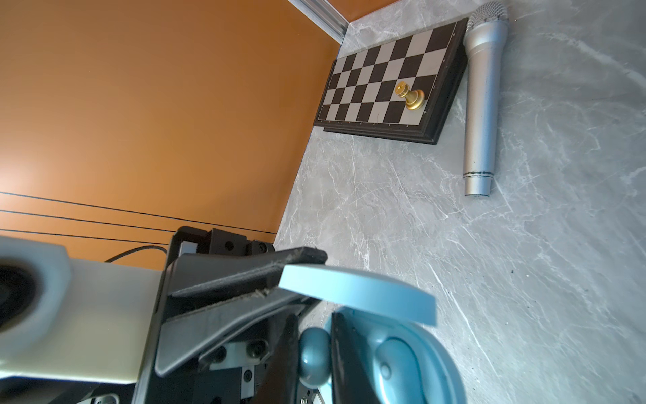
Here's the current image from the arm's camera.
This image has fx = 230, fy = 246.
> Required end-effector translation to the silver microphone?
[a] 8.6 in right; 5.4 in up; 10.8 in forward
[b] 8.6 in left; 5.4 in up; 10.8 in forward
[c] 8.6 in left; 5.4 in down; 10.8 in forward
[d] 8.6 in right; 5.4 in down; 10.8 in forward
[a]
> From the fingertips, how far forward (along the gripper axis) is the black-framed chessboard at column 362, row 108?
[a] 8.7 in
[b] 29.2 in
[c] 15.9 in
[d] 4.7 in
[c]
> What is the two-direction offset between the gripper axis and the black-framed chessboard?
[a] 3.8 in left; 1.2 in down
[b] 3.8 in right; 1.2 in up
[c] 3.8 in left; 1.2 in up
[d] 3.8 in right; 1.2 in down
[b]
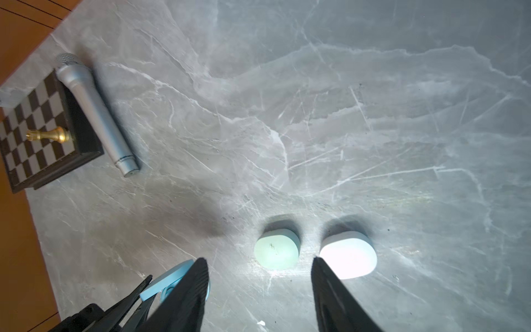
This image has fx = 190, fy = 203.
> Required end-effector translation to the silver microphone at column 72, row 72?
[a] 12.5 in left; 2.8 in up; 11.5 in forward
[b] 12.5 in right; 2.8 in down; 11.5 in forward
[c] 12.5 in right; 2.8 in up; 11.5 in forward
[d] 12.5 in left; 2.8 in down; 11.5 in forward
[a]
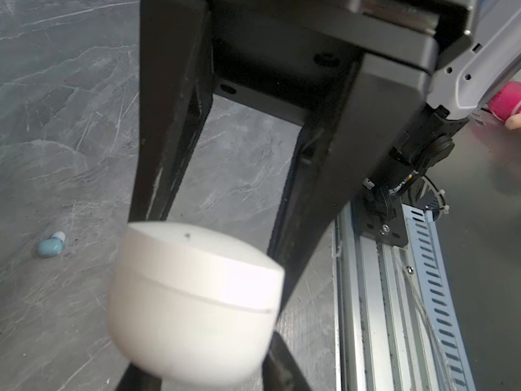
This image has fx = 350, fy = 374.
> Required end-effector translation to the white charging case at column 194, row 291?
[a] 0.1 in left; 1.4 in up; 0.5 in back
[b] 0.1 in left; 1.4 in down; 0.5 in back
[a]
